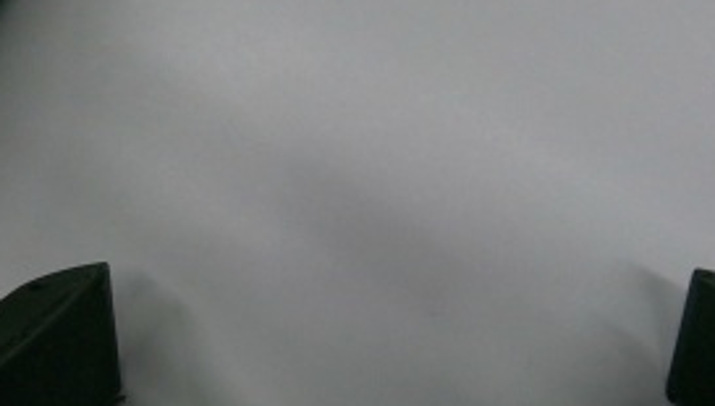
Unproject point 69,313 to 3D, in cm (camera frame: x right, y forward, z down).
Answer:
(-3.8, 7.3, 1.5)

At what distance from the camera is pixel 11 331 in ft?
0.208

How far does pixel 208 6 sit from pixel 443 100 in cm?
6.8

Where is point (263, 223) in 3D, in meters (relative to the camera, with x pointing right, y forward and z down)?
(-0.021, 0.128, 0.005)

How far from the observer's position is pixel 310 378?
0.114 m

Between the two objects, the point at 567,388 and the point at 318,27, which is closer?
the point at 567,388

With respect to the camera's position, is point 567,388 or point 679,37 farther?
point 679,37

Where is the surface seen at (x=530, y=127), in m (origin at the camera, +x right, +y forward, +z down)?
(0.041, 0.138, -0.018)

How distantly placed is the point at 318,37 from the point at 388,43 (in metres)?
0.018

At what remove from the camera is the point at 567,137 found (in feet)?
0.450

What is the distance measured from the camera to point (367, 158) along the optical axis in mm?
135

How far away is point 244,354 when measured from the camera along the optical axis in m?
0.116

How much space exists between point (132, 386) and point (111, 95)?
7.5 cm

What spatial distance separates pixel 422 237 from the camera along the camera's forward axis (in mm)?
127

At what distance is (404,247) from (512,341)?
3.0 centimetres

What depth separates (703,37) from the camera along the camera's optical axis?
5.86 inches

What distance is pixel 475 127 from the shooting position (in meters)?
0.138

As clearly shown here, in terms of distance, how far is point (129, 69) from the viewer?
145mm

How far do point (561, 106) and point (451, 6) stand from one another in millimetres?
39

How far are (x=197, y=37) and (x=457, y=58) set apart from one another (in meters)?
0.067
